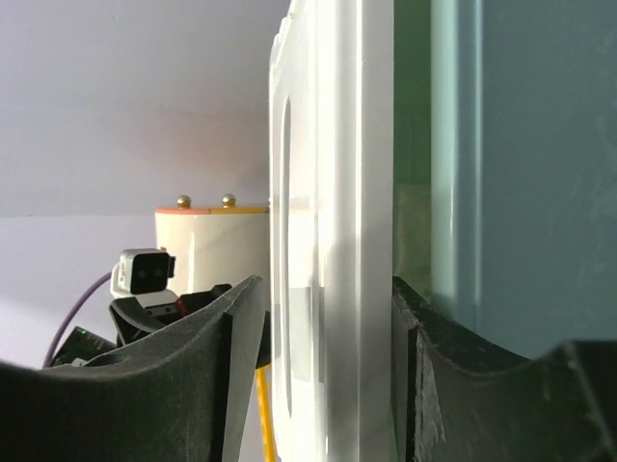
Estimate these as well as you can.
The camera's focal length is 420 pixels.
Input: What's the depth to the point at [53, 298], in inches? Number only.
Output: 34.9
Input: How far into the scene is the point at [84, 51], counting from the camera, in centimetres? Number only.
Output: 50.5
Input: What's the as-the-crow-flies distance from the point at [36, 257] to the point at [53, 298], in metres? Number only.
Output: 0.094
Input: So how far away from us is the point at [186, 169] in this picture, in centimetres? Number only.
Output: 80.5
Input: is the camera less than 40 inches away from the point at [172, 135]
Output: yes
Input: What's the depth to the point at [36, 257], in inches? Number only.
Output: 35.4
